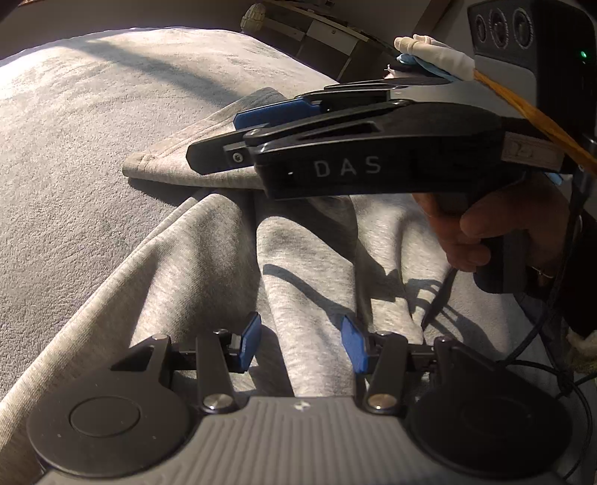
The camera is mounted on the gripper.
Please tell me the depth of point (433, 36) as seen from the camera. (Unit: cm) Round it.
About 105cm from the camera.
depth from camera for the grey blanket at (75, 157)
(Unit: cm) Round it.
Estimated at 17cm.
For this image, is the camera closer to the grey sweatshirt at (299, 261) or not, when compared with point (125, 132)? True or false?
True
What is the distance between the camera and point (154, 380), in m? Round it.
Its depth is about 0.06m.
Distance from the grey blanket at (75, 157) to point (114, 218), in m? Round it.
roughly 0.09m
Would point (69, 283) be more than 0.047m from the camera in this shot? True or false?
True
